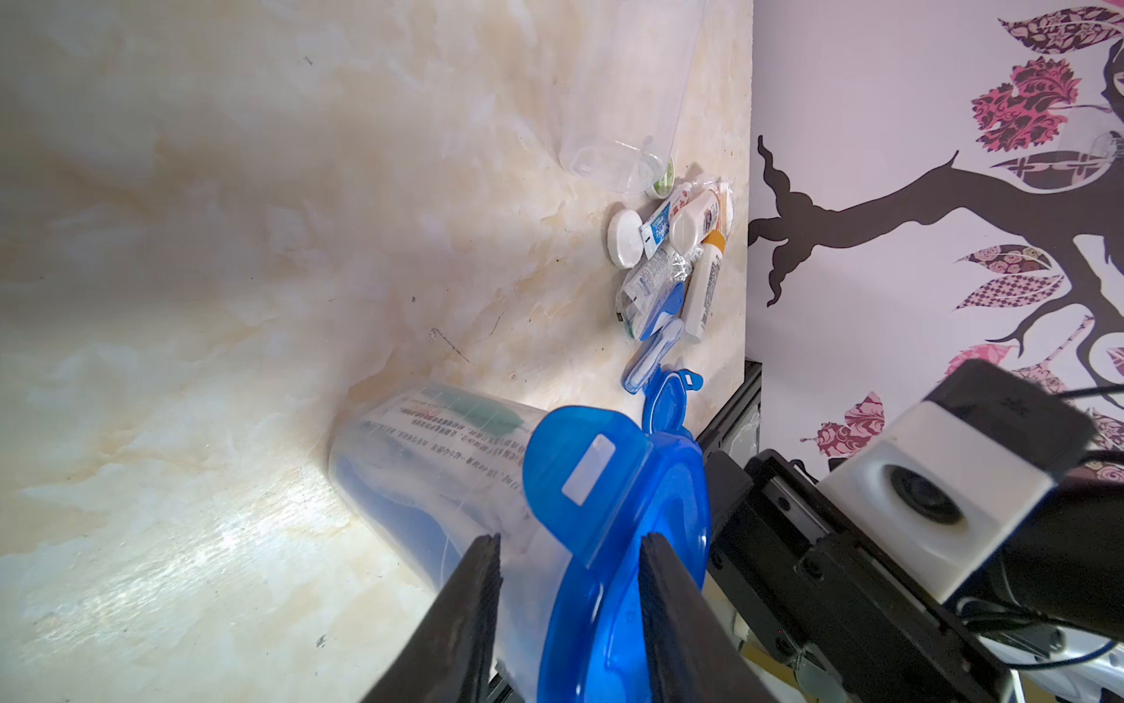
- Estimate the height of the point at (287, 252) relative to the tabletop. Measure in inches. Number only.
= 0.0
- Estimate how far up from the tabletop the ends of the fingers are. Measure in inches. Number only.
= 5.3
